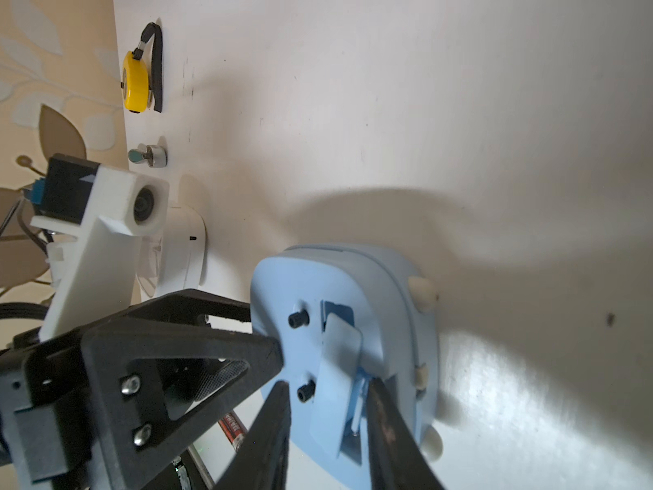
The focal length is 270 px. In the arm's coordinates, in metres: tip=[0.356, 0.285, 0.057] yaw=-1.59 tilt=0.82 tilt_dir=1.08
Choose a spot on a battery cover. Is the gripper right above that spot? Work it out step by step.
Battery cover: at (338, 360)
Spot straight below the gripper: (341, 385)
Gap right in the image ≈ -0.001 m
Gap up in the image ≈ 0.009 m
Image right, in the arm's axes = (cos(yaw), sin(yaw)) = (cos(-1.59), sin(-1.59)) = (-0.019, -1.000)
Image up, in the arm's axes = (-sin(yaw), cos(yaw)) = (1.000, -0.019)
Move = gap right × image right + gap up × image up = -0.001 × (-0.019, -1.000) + 0.009 × (1.000, -0.019) = (0.009, 0.001) m
Goal = tip + move = (0.356, 0.285) + (0.009, 0.001) = (0.365, 0.286) m
Distance to move = √(0.009² + 0.001²) = 0.009 m
Lined up (within 0.02 m)? 0.009 < 0.02, so yes
